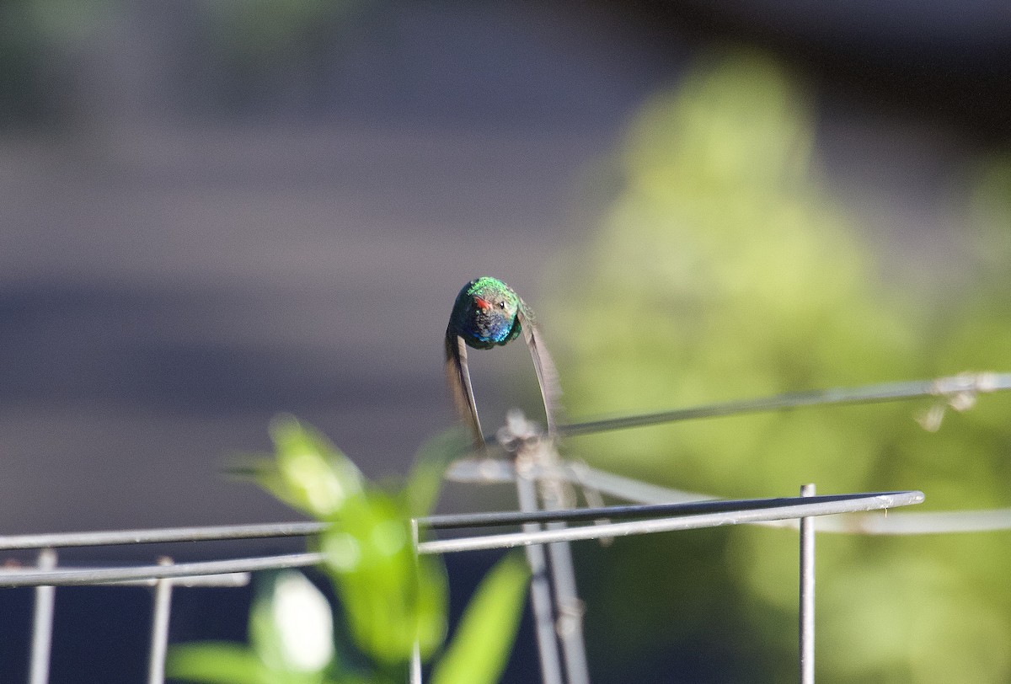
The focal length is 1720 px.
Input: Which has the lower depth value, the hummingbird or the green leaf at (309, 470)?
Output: the green leaf
